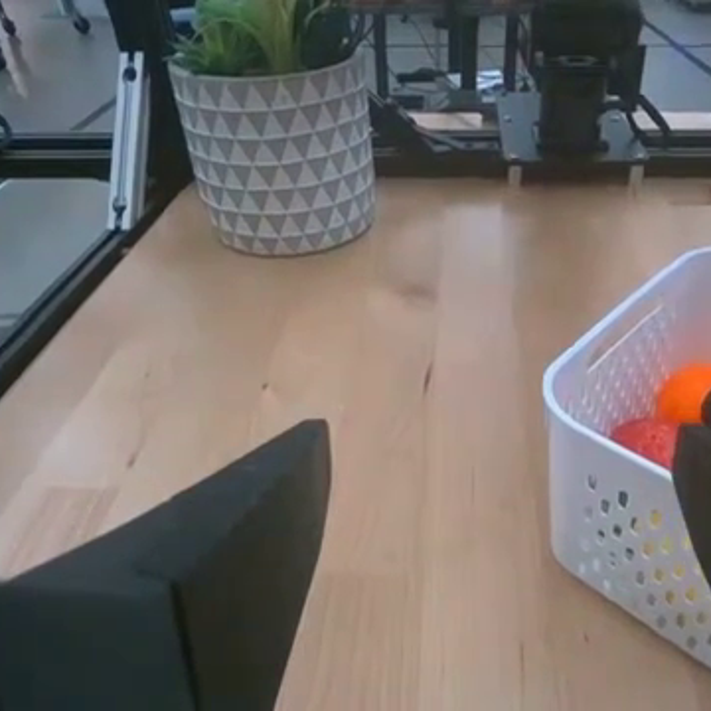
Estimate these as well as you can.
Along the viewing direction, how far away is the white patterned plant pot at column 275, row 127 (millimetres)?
411
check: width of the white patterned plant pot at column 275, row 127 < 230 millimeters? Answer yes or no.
yes
